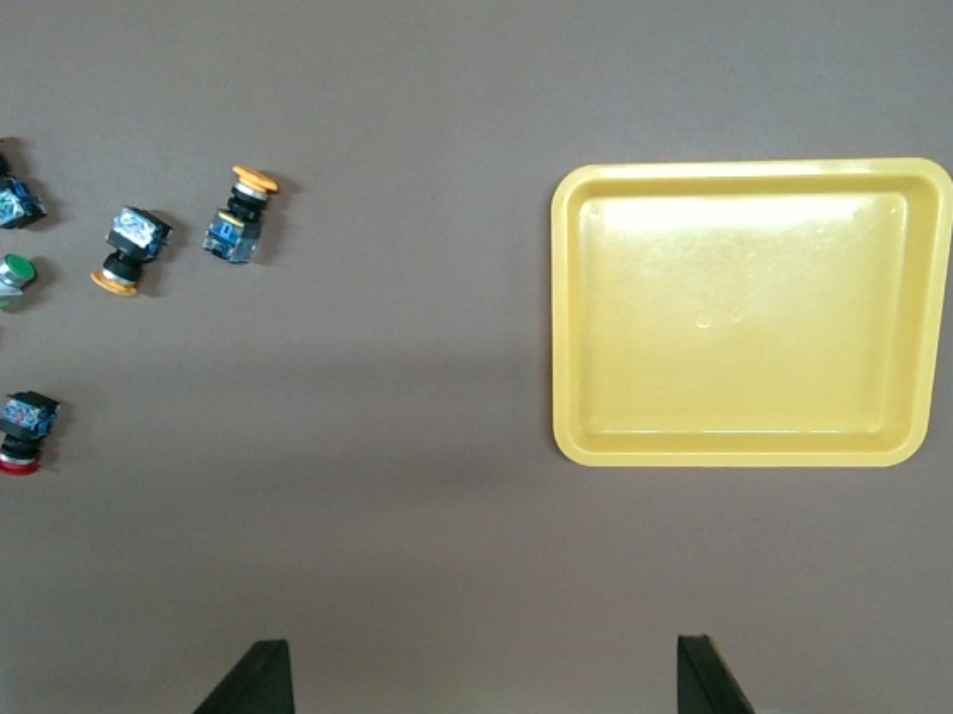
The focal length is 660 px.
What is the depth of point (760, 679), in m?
0.673
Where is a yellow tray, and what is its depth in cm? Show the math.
Location: (753, 311)
Opposite edges: (551, 312), (941, 312)
Size in pixels = 941 - 551 = 390 px
True size ~ 33.3 cm
Depth = focal length * true size / size in pixels = 660 * 33.3 / 390 = 56.4 cm
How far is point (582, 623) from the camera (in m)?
0.672
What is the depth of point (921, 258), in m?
0.555
